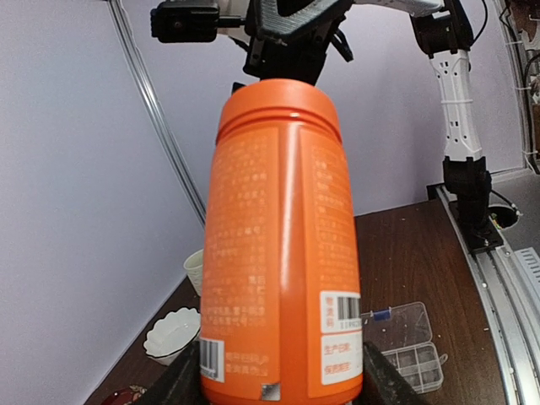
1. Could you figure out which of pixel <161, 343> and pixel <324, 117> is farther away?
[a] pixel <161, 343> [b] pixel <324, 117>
a
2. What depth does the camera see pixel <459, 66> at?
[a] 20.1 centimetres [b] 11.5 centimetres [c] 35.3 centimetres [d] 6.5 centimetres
c
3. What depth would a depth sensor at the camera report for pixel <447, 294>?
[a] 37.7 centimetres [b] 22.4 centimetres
a
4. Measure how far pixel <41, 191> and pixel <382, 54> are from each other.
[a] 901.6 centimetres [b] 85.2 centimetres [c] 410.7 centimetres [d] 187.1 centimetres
b
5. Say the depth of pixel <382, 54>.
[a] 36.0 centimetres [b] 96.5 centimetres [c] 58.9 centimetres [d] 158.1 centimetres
c
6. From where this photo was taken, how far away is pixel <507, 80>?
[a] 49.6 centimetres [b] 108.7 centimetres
a
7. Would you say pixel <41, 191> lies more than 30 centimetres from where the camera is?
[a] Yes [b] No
a
